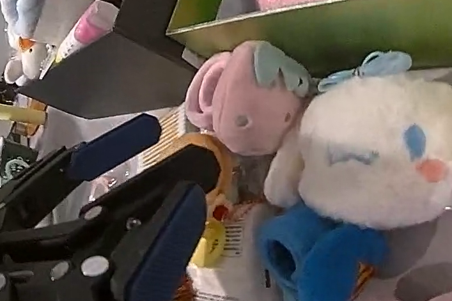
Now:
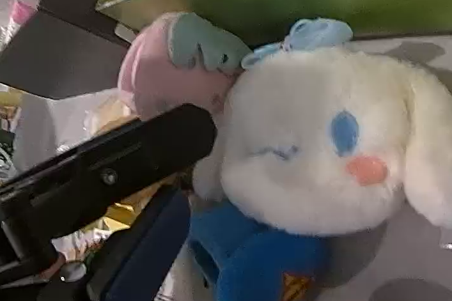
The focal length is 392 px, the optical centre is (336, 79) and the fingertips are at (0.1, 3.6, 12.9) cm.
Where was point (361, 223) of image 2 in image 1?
[426, 214]
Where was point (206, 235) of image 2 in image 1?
[285, 234]
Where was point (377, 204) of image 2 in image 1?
[440, 197]
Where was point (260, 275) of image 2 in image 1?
[339, 264]
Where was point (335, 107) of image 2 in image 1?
[407, 121]
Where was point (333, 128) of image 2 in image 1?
[406, 138]
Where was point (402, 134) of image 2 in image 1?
out of view
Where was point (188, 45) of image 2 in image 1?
[270, 70]
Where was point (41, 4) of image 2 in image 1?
[116, 26]
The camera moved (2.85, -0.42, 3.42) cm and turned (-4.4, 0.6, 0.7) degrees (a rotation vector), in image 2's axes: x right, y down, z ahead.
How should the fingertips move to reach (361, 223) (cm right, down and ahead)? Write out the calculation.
In image 1: (426, 214)
Lens distortion: too large to triangulate
Estimated depth ≈ 13.1 cm
Right of the camera ≈ 0.9 cm
Down from the camera ≈ 5.1 cm
Offset = (right, down, depth) - fingertips = (0.9, 5.1, 13.1) - (0.1, 3.6, 12.9) = (0.8, 1.5, 0.2) cm
Between the fingers? maybe
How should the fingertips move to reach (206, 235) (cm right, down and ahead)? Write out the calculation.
In image 1: (285, 234)
Lens distortion: too large to triangulate
Estimated depth ≈ 14.6 cm
Right of the camera ≈ -5.3 cm
Down from the camera ≈ 6.4 cm
Offset = (right, down, depth) - fingertips = (-5.3, 6.4, 14.6) - (0.1, 3.6, 12.9) = (-5.4, 2.8, 1.7) cm
Between the fingers? no
